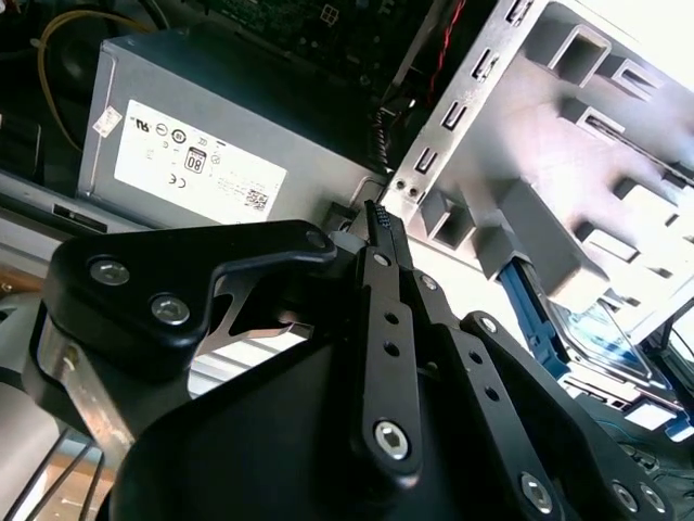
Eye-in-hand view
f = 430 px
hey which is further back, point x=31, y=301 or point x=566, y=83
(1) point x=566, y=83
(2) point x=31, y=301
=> 2
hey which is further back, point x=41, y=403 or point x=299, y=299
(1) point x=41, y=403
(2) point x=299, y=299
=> 2
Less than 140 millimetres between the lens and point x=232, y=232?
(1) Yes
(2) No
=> 1
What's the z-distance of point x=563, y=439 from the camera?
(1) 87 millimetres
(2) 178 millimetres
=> 1
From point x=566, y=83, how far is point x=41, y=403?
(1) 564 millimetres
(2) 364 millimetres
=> 2
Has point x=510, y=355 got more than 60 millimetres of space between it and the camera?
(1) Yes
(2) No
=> 1
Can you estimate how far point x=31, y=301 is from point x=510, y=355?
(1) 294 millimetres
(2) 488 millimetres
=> 2
